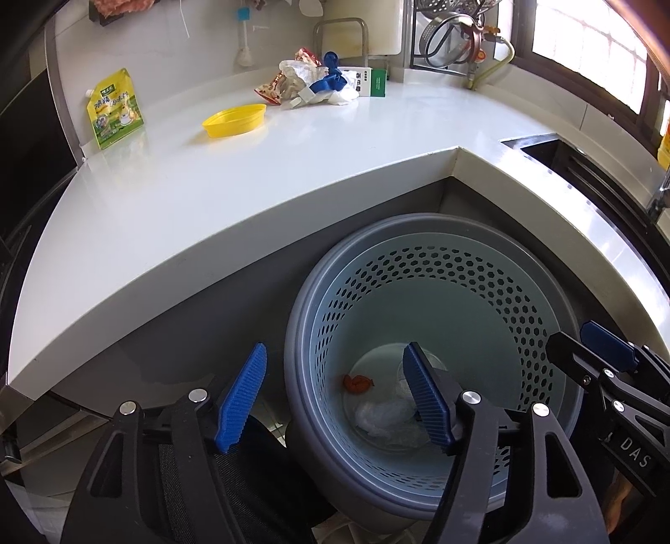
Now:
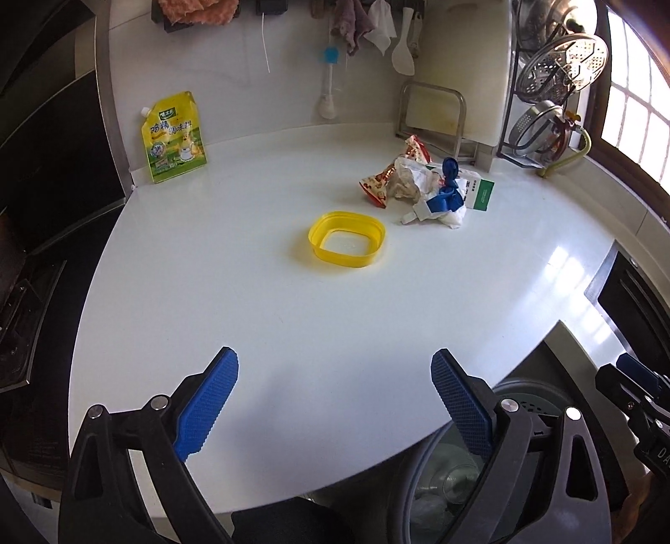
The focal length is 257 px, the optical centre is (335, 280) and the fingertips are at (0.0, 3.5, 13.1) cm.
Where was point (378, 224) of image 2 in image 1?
[260, 106]
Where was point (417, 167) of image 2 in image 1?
[300, 65]
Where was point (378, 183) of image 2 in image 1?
[270, 86]
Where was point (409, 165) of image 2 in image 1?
[291, 64]
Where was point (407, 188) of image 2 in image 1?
[296, 86]
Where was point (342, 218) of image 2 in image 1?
[233, 110]
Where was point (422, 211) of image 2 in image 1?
[306, 94]
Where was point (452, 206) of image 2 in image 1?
[335, 87]
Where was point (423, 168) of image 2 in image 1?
[307, 66]
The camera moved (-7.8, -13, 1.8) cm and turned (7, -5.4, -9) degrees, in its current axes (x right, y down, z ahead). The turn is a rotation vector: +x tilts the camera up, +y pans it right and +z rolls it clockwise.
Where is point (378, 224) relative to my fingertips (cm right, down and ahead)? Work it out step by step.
Same point in image 1: (260, 106)
Lens distortion: too large to triangulate
Depth ≈ 26.4 cm
Right of the camera ≈ 4.6 cm
Down from the camera ≈ -5.9 cm
Offset = (right, down, depth) - fingertips = (4.6, -5.9, 26.4) - (0.0, 3.5, 13.1) = (4.6, -9.4, 13.3) cm
Would the fingertips close on that exact spot? no
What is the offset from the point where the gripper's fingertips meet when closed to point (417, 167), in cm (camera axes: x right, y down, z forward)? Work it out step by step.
Same point in image 1: (300, 65)
Lens distortion: too large to triangulate
Depth ≈ 28.1 cm
Right of the camera ≈ 10.1 cm
Down from the camera ≈ -13.7 cm
Offset = (right, down, depth) - fingertips = (10.1, -13.7, 28.1) - (0.0, 3.5, 13.1) = (10.1, -17.2, 15.0) cm
Would the fingertips close on that exact spot? no
